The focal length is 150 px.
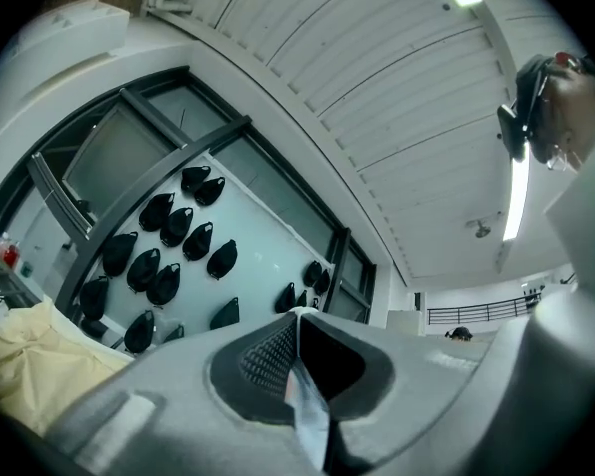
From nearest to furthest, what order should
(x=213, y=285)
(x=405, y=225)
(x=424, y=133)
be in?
(x=213, y=285)
(x=424, y=133)
(x=405, y=225)

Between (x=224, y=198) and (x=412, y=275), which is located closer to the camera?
(x=224, y=198)

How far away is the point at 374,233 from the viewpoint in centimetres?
188.9

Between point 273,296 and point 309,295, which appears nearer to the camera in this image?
point 273,296

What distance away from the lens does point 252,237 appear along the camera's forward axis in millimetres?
1127

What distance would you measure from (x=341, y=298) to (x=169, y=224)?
5.644 ft

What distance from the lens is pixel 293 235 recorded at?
4.594 feet

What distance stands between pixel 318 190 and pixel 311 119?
2.451ft

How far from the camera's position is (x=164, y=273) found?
64.2 centimetres

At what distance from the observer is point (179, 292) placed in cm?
73.0

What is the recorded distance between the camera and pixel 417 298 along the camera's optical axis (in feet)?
16.610

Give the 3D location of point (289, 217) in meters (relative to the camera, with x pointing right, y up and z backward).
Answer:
(-0.082, 0.209, -1.525)

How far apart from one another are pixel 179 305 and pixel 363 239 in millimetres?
2108

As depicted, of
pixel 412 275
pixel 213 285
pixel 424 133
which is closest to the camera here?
pixel 213 285

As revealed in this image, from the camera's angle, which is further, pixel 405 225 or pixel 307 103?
pixel 405 225

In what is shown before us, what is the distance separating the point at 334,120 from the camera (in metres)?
1.249

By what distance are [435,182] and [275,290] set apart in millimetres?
1995

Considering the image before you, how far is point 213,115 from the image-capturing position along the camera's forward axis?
1.136 m

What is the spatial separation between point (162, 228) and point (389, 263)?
9.067ft

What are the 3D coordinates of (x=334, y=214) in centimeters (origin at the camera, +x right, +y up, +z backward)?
(46.2, 29.5, -185.1)

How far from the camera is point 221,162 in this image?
45.04 inches

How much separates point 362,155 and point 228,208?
1.429m

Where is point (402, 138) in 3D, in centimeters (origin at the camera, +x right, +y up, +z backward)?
(100.5, 95.3, -112.1)
